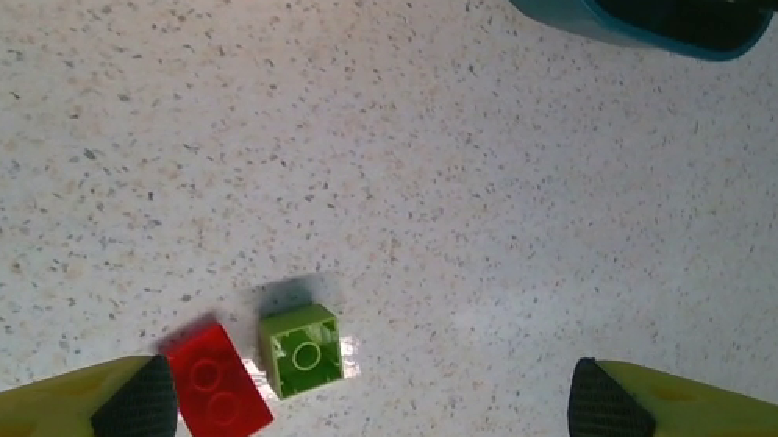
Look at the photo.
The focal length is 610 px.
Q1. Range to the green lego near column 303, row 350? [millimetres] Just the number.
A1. 272

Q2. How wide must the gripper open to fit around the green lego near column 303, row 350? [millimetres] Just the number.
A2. 34

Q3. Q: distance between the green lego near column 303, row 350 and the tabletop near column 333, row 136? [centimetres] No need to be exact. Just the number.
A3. 10

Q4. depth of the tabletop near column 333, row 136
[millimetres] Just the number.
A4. 290

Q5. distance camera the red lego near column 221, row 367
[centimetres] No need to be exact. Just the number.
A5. 26

